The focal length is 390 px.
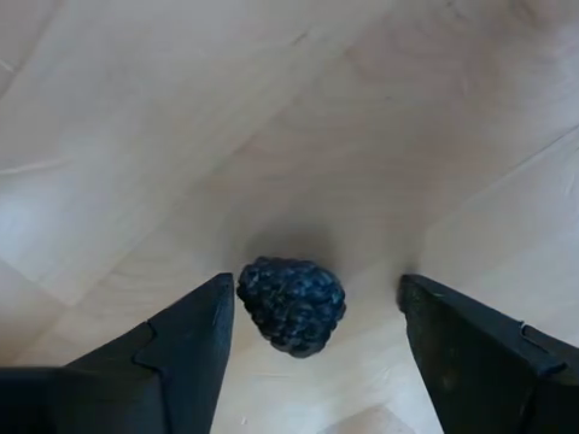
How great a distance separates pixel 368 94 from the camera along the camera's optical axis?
92 mm

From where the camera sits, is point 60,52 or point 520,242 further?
point 520,242

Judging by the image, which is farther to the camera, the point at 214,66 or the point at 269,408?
the point at 269,408

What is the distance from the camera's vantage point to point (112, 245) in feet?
0.363

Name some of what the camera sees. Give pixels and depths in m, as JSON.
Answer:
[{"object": "dark berry", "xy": [292, 305], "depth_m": 0.105}]

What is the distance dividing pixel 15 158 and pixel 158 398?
0.075m

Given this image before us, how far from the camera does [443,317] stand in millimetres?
83

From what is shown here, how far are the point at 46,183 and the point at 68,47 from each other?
0.120ft

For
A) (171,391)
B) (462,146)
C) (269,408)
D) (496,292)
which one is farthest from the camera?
(269,408)

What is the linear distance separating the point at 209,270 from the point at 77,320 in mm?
50

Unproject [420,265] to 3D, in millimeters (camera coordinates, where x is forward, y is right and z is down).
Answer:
(115, 38, 14)

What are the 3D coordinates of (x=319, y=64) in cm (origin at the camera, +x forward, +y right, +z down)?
(8.9, 0.7, -3.4)

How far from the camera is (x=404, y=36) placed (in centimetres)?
8.6

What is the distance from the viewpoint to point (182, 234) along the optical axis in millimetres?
109

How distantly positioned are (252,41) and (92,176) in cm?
5.4

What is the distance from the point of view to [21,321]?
0.124 metres

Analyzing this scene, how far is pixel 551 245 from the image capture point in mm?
112

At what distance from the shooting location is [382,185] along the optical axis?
0.103 m
